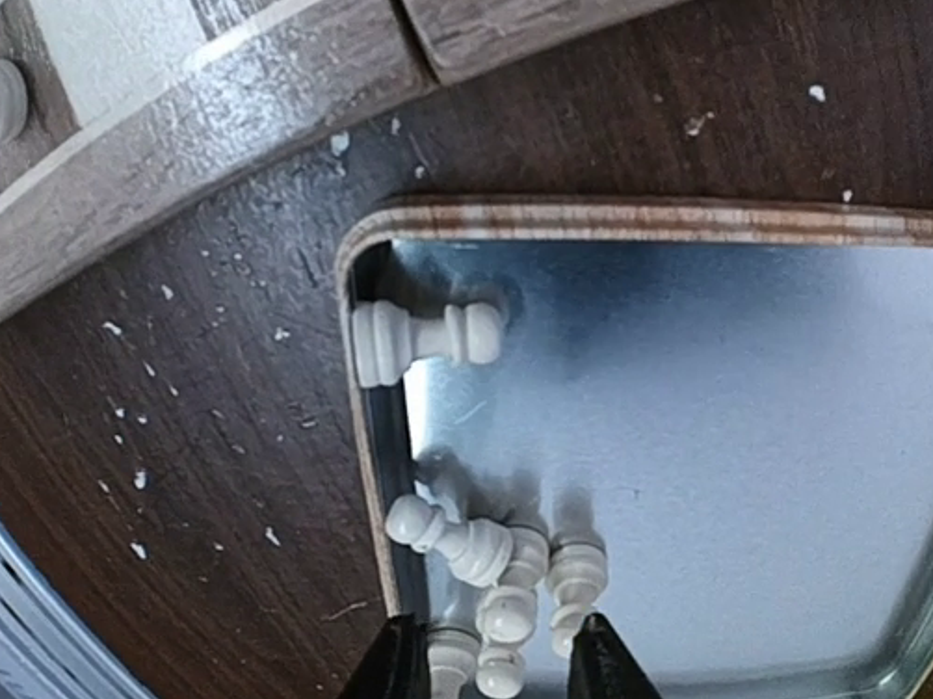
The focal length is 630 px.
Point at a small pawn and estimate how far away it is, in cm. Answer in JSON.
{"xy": [393, 337], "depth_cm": 11.0}
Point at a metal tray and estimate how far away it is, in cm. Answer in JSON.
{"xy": [798, 434], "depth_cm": 13.2}
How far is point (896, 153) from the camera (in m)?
0.10
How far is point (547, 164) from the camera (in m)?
0.11
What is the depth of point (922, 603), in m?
0.15
